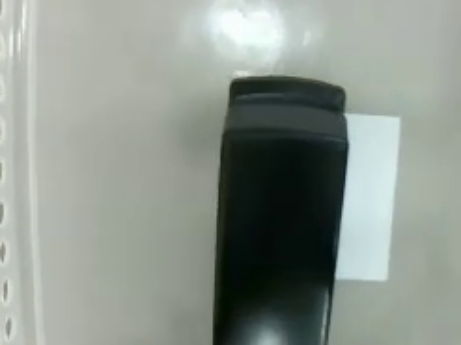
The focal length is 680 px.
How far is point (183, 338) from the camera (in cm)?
20.7
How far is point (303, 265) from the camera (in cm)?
15.2
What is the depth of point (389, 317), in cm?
20.8
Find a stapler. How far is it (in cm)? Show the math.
Location: (279, 289)
Opposite edges: (215, 284), (330, 295)
Size in the image = sqrt((330 - 215)^2 + (295 - 284)^2) = 116 px
Real size ≈ 2.7 cm
Distance from the camera = focal length * real size / size in the image = 680 * 2.7 / 116 = 15.8 cm
